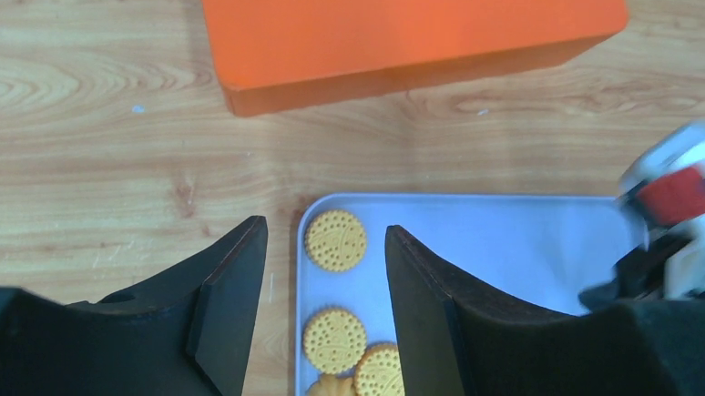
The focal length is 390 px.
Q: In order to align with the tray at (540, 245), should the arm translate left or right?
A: right
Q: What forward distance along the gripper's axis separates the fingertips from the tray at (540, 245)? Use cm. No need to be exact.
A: 10 centimetres
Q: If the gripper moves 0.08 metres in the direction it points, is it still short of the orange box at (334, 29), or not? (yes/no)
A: yes
